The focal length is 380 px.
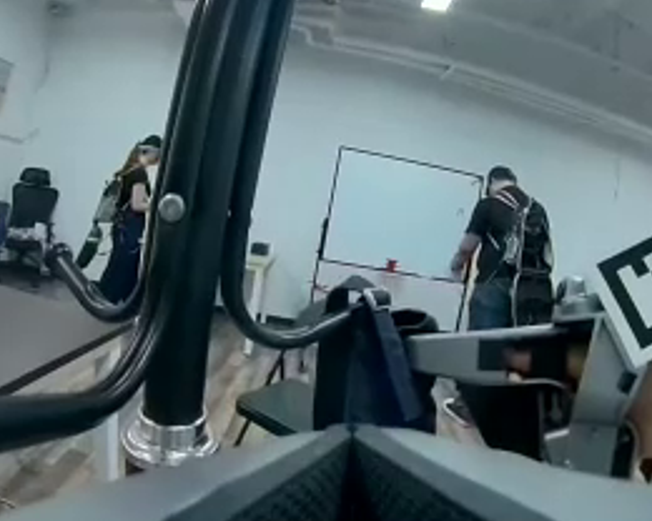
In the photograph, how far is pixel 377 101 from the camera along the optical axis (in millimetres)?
3599

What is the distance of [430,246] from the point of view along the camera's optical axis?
296.5 centimetres

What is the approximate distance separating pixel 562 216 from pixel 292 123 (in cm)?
305.2

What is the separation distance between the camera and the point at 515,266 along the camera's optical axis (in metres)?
2.128

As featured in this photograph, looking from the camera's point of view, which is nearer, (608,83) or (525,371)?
(525,371)

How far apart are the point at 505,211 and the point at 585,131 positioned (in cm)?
256.3

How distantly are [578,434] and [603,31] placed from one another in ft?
15.256

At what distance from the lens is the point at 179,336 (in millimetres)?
178

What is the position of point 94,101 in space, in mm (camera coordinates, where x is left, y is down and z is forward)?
(2657, -1775, 3722)

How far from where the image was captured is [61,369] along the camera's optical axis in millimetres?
705

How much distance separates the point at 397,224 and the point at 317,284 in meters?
0.877

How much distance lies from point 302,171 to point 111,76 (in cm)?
251.2

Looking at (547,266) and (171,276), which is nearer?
(171,276)

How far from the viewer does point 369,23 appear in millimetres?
3338

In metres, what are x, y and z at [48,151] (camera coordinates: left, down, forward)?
(3.236, -1.223, 3.756)

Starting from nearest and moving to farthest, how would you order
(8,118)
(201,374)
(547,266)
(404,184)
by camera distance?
(201,374)
(547,266)
(404,184)
(8,118)

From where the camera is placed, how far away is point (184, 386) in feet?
0.615

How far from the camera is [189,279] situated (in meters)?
0.173

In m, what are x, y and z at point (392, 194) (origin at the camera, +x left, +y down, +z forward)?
(-0.522, -0.522, 2.904)

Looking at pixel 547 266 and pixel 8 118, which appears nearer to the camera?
pixel 547 266

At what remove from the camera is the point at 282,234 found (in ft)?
12.148

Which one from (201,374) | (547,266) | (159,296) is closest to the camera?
(159,296)

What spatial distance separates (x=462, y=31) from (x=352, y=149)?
6.361 ft
